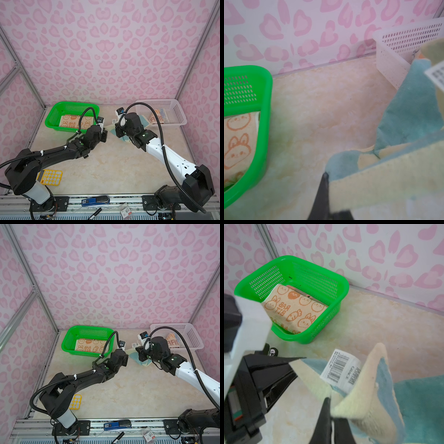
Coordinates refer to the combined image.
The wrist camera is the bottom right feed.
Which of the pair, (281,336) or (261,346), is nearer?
(261,346)

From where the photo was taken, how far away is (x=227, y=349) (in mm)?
80

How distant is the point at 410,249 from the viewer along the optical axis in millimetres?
355

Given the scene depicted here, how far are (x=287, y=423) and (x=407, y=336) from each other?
394mm

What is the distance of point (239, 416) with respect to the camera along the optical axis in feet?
0.326

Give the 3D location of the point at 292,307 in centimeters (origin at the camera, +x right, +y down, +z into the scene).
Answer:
(-14.9, -8.9, 43.9)

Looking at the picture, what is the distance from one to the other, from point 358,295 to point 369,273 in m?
0.085

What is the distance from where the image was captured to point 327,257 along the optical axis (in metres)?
0.517

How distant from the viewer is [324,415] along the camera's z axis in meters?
0.073

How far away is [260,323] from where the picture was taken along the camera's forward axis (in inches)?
3.33

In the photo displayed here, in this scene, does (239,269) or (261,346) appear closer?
(261,346)

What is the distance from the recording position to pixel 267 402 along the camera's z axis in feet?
0.505

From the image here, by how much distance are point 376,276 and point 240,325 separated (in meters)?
0.488

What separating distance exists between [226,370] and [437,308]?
56.2 cm

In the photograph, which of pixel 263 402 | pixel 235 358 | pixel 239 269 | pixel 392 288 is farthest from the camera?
pixel 239 269

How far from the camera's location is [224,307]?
72 millimetres

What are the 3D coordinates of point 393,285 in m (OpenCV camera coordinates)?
(0.216, -0.167, 0.453)
